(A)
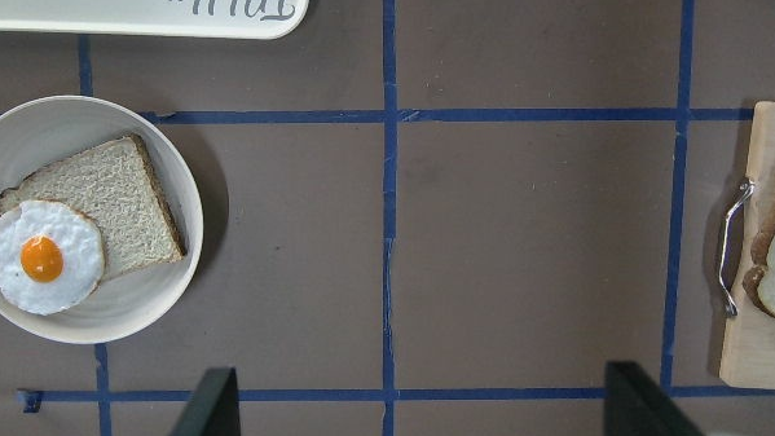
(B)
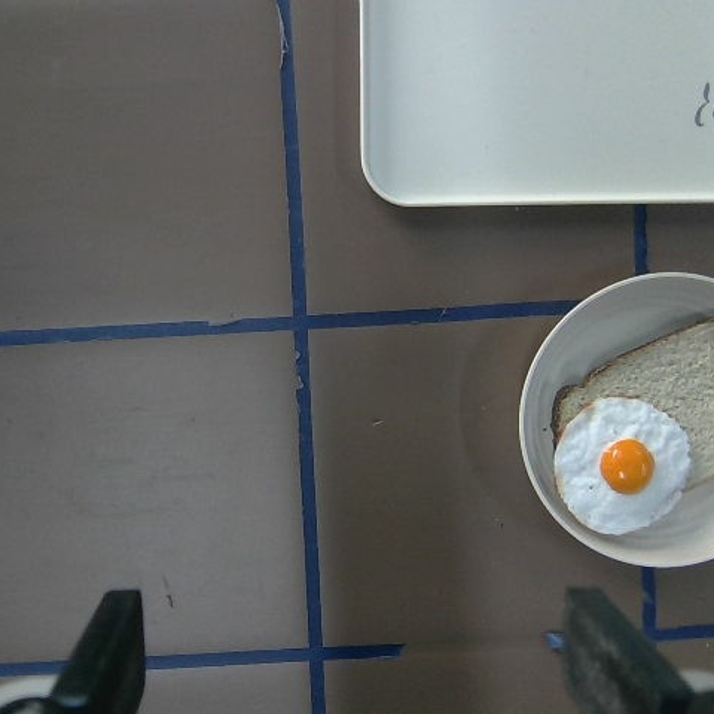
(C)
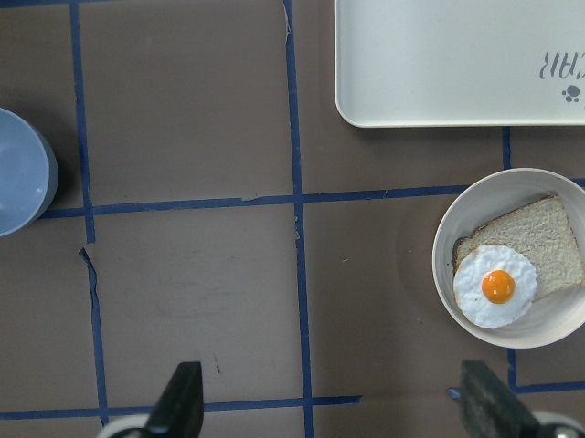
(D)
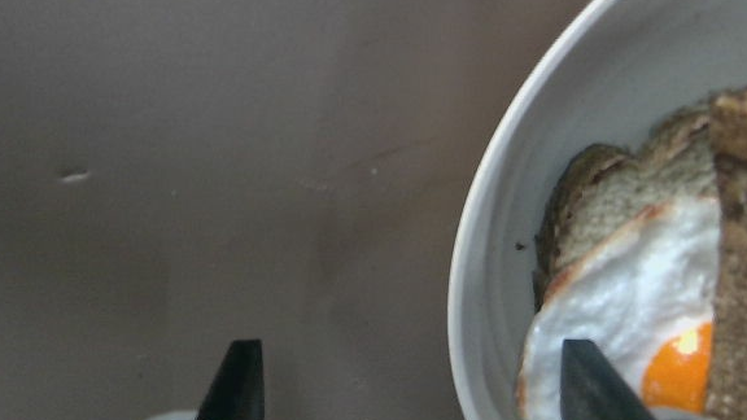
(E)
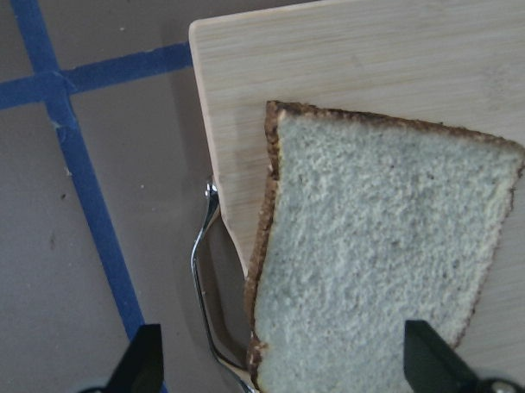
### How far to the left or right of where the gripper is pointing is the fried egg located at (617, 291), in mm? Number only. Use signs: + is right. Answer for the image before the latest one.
+50

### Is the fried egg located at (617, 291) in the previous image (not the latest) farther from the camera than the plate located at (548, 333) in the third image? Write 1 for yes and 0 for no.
0

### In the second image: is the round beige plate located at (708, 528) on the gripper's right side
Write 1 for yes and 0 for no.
1

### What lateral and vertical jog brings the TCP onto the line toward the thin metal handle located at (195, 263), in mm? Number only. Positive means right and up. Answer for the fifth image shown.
-38, +18

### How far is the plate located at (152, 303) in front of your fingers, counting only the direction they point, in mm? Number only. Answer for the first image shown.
325

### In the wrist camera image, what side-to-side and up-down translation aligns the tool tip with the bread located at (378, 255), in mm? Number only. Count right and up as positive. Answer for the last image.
+41, +29

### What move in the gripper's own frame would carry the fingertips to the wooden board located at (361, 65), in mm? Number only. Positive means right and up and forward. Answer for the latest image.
+33, +106, +15

